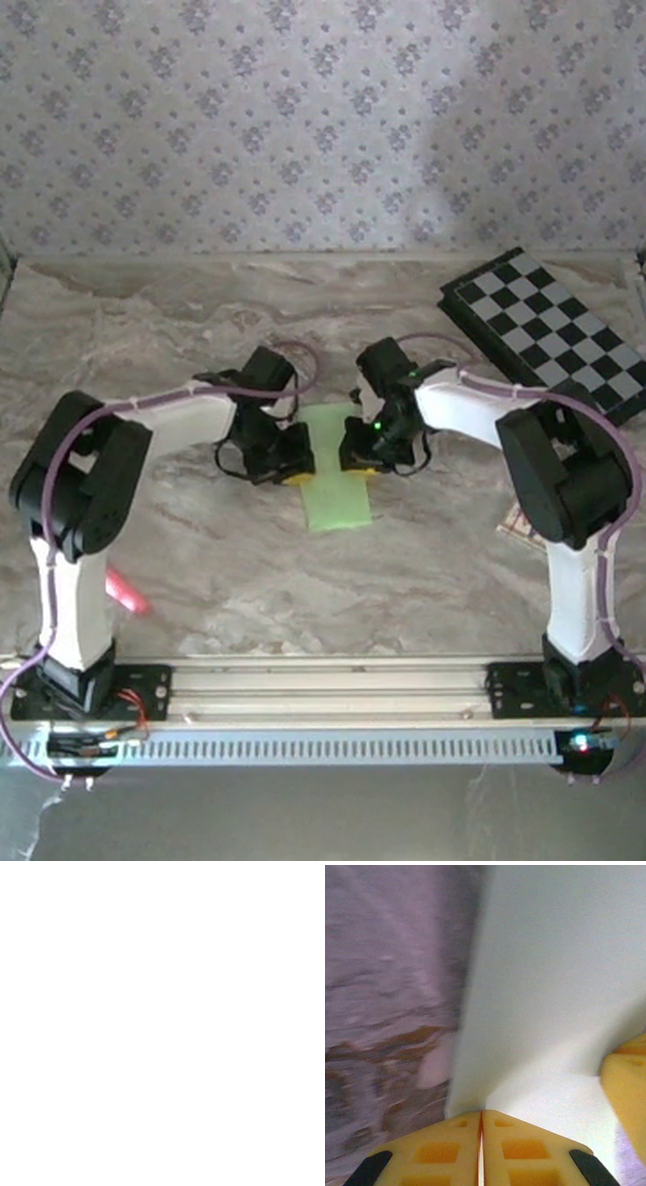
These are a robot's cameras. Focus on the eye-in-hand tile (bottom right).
Which object has the greater depth, pixel (571, 1047) or pixel (513, 949)? The more distant is pixel (571, 1047).
Let me check the distance from the paper seen at (571, 985) to pixel (356, 1105). I need it in centimetres. roughly 7.2 cm
Camera distance of the paper seen at (571, 985) in centimetres? Its depth is about 8.5 cm.
In the actual world, pixel (645, 1012) is how far from pixel (513, 949) in centimetres? I'd say 8.2 cm.
Quick check: how far is pixel (442, 1158) from pixel (636, 1134) in centimetres? It comes to 7.3 cm.
